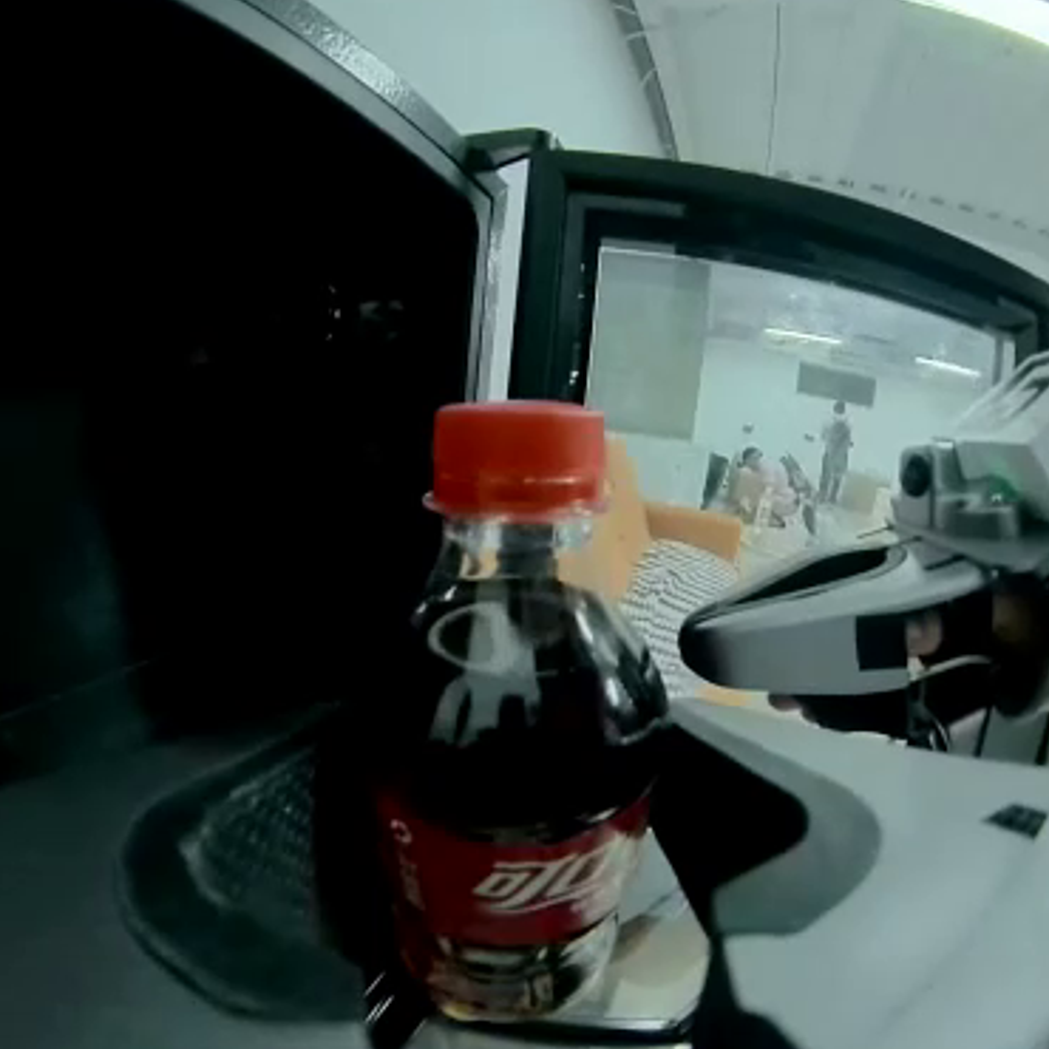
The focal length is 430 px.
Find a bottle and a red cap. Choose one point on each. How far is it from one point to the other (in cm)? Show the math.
Bottle: at (520, 761), depth: about 7.8 cm
Red cap: at (506, 457), depth: about 9.0 cm
Offset across the image: about 6.1 cm
Depth offset = 9.0 - 7.8 = 1.2 cm
Distance = sqrt(offset across the image^2 + depth offset^2) = sqrt(6.1^2 + 1.2^2) = 6.2 cm
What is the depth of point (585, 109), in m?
1.154
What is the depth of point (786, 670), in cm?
12.0
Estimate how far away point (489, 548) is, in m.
0.093
